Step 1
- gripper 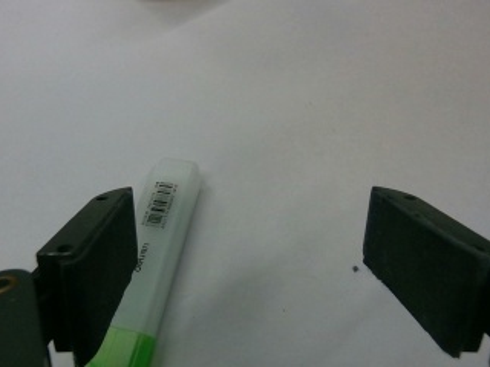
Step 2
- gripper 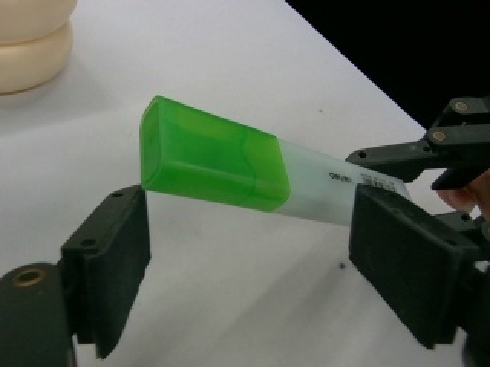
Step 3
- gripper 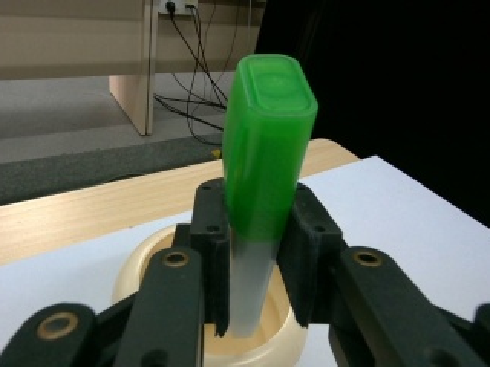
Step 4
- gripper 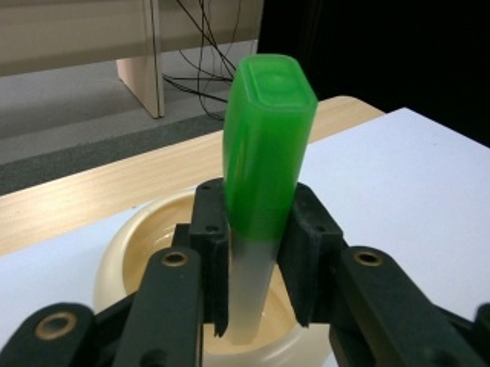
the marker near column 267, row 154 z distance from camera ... 7.6 centimetres
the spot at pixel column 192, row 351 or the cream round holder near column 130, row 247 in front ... The spot at pixel column 192, row 351
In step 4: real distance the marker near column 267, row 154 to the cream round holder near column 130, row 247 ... 9.3 centimetres
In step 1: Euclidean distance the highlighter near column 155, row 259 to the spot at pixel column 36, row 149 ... 11.3 centimetres
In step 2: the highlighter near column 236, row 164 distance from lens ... 8.7 centimetres
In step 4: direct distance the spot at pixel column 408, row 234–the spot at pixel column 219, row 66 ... 213.5 centimetres
